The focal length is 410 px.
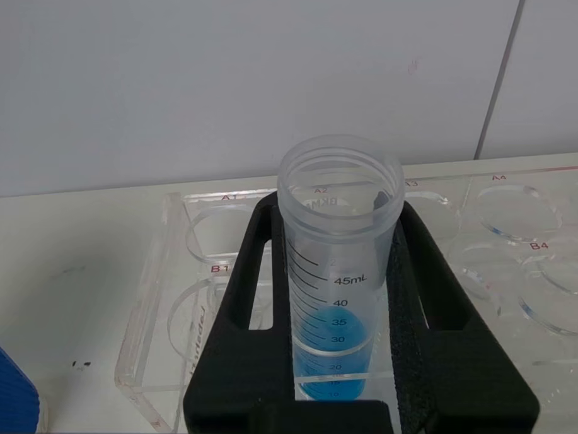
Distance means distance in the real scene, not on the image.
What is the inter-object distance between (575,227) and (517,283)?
0.06 m

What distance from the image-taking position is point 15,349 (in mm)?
219

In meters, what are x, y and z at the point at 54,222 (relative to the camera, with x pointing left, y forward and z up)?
(0.161, 0.282, -0.004)

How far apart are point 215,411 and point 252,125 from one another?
22.2 cm

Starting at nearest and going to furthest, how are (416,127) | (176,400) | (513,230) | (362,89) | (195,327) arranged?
(176,400) → (195,327) → (513,230) → (362,89) → (416,127)

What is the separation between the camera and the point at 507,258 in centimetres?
21.8

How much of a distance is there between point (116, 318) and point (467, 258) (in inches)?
7.83

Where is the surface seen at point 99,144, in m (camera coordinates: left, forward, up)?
(0.125, 0.272, 0.048)

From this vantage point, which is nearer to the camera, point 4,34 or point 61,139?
point 4,34

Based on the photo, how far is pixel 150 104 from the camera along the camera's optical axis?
0.828 ft

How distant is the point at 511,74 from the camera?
24.8cm

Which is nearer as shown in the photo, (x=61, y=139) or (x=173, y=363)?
(x=173, y=363)

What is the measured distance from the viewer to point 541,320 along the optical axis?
188mm

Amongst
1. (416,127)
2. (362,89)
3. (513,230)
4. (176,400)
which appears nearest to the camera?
(176,400)

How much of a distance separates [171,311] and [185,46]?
0.14 metres

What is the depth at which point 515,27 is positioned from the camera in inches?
8.94

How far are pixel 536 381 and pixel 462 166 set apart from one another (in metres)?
0.16

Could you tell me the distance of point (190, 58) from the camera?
233 mm

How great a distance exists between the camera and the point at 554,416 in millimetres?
173

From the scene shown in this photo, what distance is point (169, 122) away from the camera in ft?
0.86

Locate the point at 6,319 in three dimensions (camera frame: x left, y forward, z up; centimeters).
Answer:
(16.0, 23.1, -5.8)

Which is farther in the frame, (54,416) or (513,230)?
(513,230)

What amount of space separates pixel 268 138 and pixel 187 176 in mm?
68
